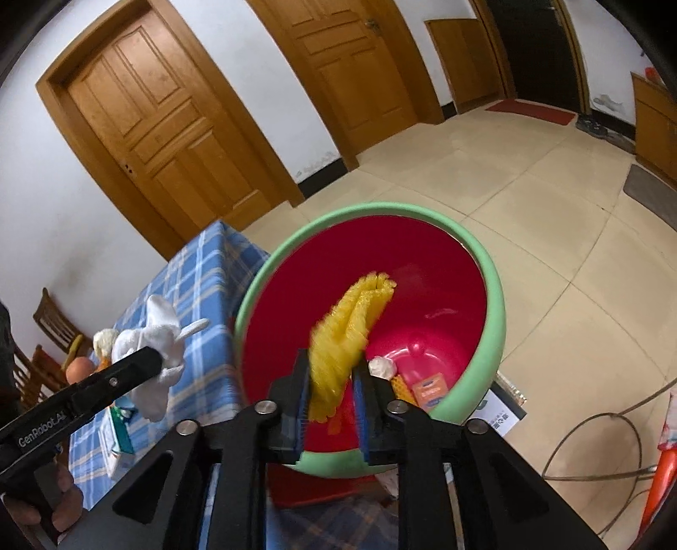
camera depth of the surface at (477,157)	116.0 cm.
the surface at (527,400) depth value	46.5 cm.
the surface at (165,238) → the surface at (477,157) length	199.2 cm.
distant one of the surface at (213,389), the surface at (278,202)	The surface at (278,202).
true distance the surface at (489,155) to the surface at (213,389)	159.3 cm.
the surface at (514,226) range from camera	79.1 cm.
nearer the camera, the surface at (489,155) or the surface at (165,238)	The surface at (489,155).
